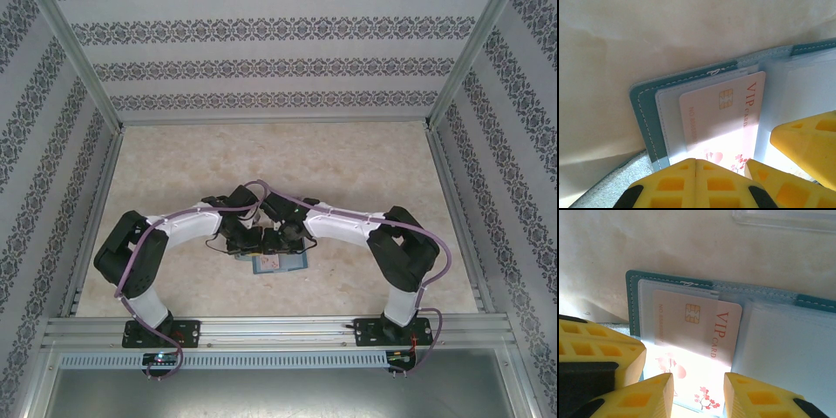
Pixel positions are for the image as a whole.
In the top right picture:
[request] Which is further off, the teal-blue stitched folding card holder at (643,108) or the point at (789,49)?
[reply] the point at (789,49)
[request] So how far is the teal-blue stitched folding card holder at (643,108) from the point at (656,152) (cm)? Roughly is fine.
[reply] around 3 centimetres
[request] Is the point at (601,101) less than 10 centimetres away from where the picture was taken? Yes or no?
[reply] yes
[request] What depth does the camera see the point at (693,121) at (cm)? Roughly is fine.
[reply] around 9 centimetres
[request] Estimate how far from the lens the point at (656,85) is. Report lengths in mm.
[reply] around 79 millimetres
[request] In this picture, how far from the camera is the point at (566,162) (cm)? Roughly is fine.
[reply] around 8 centimetres
